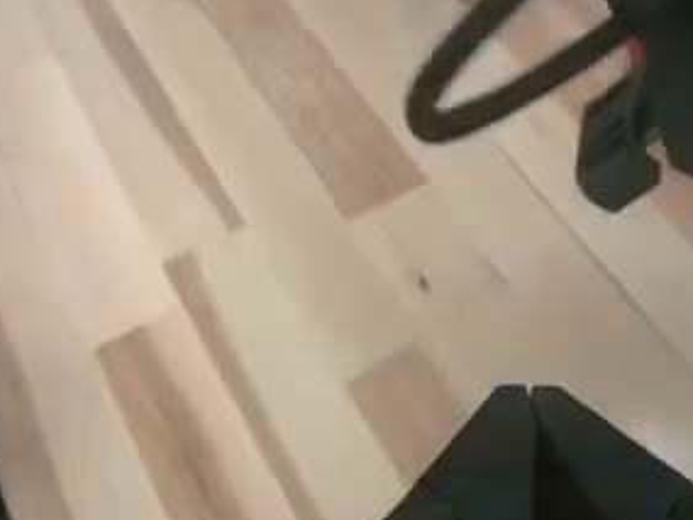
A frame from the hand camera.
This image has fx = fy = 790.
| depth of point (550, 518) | 3.3 inches |
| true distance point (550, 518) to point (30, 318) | 13.7 inches |
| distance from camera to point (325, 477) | 12.9 inches |
